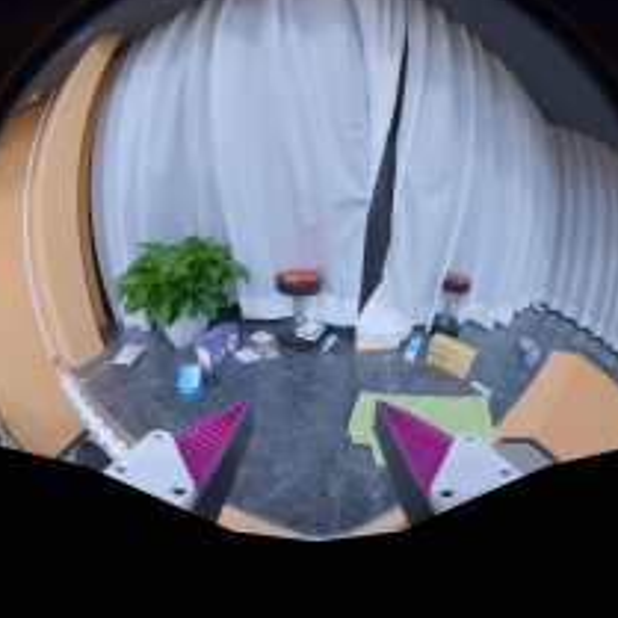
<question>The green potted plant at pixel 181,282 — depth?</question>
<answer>approximately 28 inches</answer>
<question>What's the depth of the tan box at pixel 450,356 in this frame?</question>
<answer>approximately 31 inches</answer>
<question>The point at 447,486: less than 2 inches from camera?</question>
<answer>no</answer>
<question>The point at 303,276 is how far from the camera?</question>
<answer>approximately 34 inches</answer>
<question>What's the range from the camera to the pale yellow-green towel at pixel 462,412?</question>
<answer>approximately 23 inches</answer>
